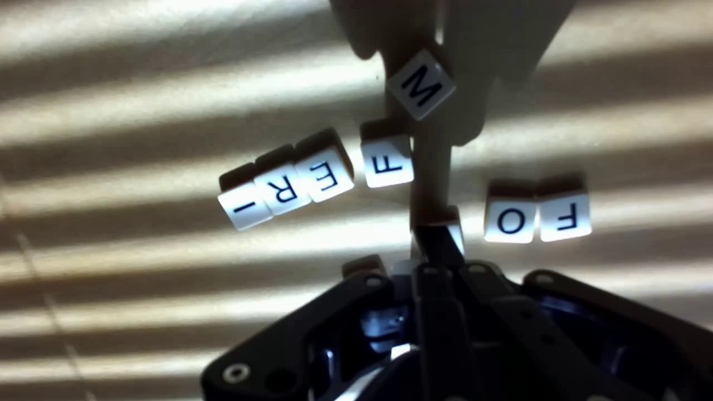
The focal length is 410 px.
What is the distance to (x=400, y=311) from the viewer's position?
0.12 m

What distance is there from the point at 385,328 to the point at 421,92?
82 millimetres

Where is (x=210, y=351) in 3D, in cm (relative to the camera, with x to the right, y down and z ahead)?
(-7.8, 7.7, 21.4)

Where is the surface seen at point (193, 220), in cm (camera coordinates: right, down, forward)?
(-7.4, 0.8, 18.3)

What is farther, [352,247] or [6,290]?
[6,290]

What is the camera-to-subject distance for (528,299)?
10.5 centimetres

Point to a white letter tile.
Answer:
(457,237)

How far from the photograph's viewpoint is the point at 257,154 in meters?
0.17

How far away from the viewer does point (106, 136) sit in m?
0.17

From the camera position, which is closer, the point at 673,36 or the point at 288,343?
the point at 288,343

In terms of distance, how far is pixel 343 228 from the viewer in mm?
177

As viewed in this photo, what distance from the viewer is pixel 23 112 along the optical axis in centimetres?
17.0

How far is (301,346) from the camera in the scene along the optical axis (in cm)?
9.4

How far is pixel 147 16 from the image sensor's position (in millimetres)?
150

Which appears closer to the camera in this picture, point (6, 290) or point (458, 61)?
point (458, 61)

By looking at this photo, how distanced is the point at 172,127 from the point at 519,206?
0.14 meters

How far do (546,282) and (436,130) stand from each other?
2.67 inches

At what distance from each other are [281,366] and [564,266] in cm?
13.6
